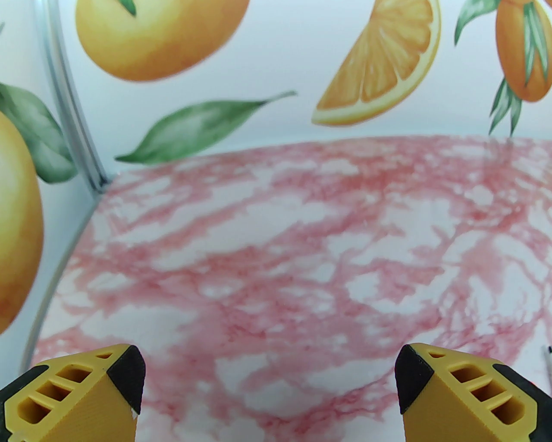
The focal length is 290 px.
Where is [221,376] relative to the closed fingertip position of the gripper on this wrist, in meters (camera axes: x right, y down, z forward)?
(-0.026, 0.057, 0.082)

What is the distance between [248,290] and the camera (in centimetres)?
22.9

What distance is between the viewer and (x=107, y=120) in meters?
0.40

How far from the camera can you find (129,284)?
24.5 cm

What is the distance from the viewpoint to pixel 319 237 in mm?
265

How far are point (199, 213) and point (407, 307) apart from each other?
8.95 inches

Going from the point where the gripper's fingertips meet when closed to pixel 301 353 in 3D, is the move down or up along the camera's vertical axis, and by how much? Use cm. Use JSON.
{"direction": "down", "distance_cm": 4.3}

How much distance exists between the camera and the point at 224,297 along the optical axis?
225 millimetres

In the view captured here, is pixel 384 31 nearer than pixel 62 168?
Yes

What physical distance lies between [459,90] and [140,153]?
0.57 meters

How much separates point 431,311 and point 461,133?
39.0 cm

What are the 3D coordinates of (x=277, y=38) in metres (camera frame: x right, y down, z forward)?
(0.014, -0.257, 0.347)

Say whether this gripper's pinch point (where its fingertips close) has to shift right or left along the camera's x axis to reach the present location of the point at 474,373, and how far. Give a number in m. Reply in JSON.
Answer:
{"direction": "right", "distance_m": 0.070}

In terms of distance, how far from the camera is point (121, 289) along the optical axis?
24.1 cm

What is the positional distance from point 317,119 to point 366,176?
148mm

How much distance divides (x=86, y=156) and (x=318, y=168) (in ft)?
1.24

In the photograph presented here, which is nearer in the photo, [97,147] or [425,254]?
[425,254]

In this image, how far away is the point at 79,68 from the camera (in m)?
0.33

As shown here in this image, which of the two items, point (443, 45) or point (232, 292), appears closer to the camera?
point (232, 292)

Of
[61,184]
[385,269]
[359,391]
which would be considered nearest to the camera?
[359,391]

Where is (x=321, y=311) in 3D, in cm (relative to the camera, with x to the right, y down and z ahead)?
(4.0, 6.6, 20.6)

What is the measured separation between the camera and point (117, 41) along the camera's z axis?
319 millimetres

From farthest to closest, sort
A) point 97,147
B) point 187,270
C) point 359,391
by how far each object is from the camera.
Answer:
1. point 97,147
2. point 187,270
3. point 359,391

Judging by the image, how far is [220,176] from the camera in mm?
369

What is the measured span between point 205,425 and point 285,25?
448 millimetres

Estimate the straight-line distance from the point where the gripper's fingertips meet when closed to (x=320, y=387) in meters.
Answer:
0.10

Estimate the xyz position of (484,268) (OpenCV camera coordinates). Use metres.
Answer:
(0.197, 0.042, 0.206)
